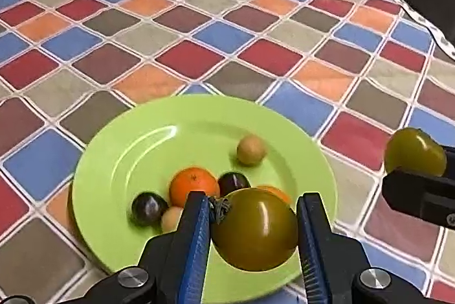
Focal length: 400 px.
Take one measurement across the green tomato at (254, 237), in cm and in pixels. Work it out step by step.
Real span ≈ 2.7 cm
Endpoints: (253, 187), (256, 272)
Apparent span = √((256 − 253)² + (272 − 187)²) = 85 px
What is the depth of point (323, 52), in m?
0.547
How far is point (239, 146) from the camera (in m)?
0.354
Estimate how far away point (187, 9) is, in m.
0.601
